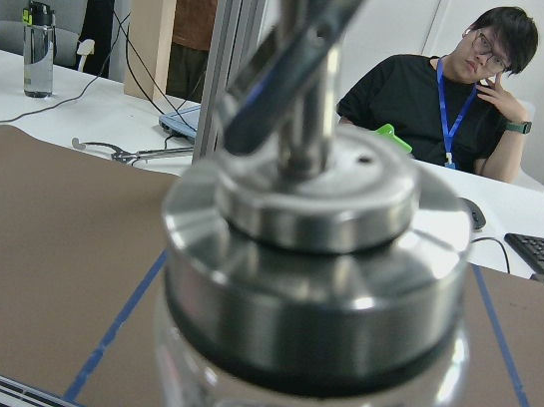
the bottle at <39, 18> depth estimate = 1.112 m
the bottle at <39, 18> major axis length = 0.236 m
